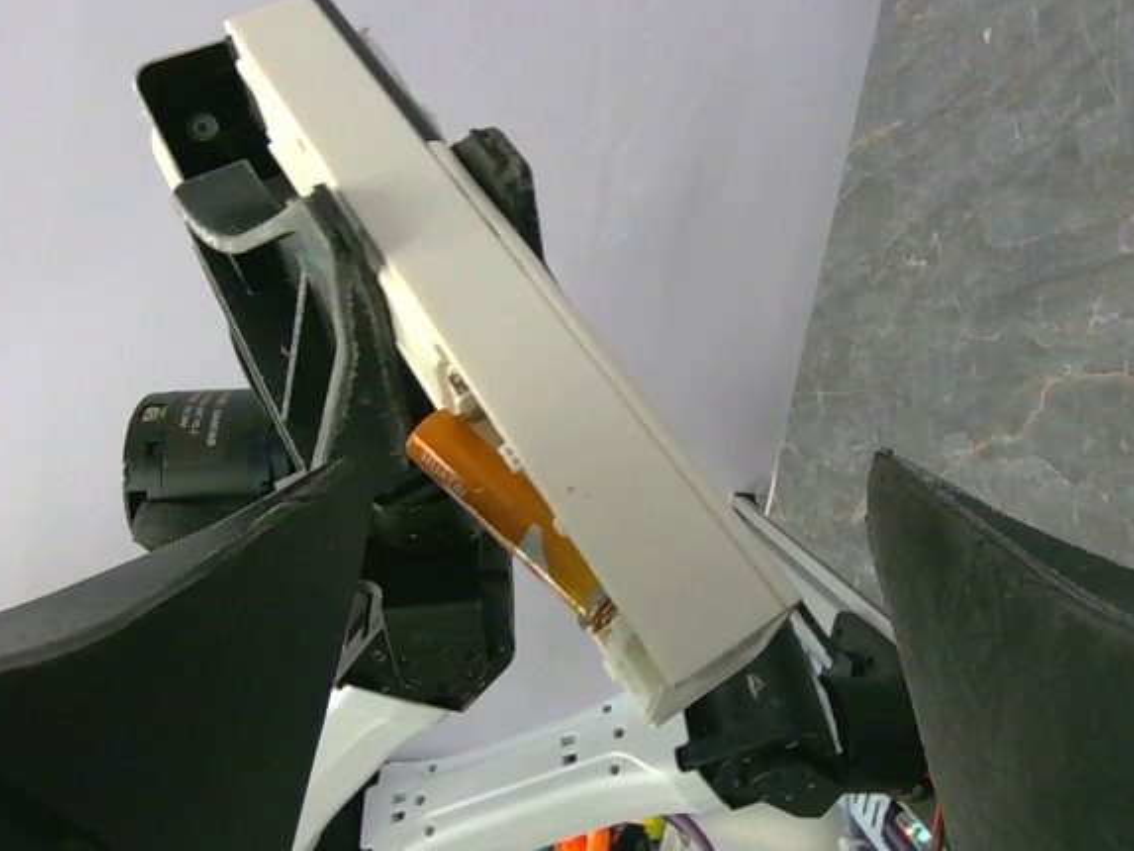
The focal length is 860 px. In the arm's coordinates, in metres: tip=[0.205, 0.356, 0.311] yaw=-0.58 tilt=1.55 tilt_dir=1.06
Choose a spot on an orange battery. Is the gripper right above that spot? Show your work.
Orange battery: pixel (505, 511)
Spot straight below the gripper: (615, 476)
Offset right in the picture ≈ 0.005 m (measured in the arm's xy plane; from this camera angle, the point appears left of the landing spot)
Offset up in the picture ≈ -0.013 m
Picture right, in the arm's axes = (cos(yaw), sin(yaw)) = (cos(-0.58), sin(-0.58)) = (0.836, -0.548)
Picture up, in the arm's axes = (-sin(yaw), cos(yaw)) = (0.548, 0.836)
Move = offset right * picture right + offset up * picture up = 0.005 * (0.836, -0.548) + (-0.013) * (0.548, 0.836) = (-0.003, -0.014) m
New position = tip + move = (0.205, 0.356) + (-0.003, -0.014) = (0.202, 0.342) m
Distance to move = sqrt((-0.003)^2 + (-0.014)^2) = 0.014 m
Lined up (within 0.02 m)? 0.014 < 0.02, so yes
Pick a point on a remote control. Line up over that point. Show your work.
Remote control: pixel (521, 357)
Spot straight below the gripper: (615, 476)
Offset right in the picture ≈ 0.022 m (measured in the arm's xy plane; from this camera angle, the point appears left of the landing spot)
Offset up in the picture ≈ 0.004 m
Picture right, in the arm's axes = (cos(yaw), sin(yaw)) = (cos(-0.58), sin(-0.58)) = (0.836, -0.548)
Picture up, in the arm's axes = (-sin(yaw), cos(yaw)) = (0.548, 0.836)
Move = offset right * picture right + offset up * picture up = 0.022 * (0.836, -0.548) + 0.004 * (0.548, 0.836) = (0.021, -0.009) m
New position = tip + move = (0.205, 0.356) + (0.021, -0.009) = (0.226, 0.347) m
Distance to move = sqrt(0.021^2 + (-0.009)^2) = 0.023 m
Lined up to begin with (within 0.02 m)? 0.023 >= 0.02, so no
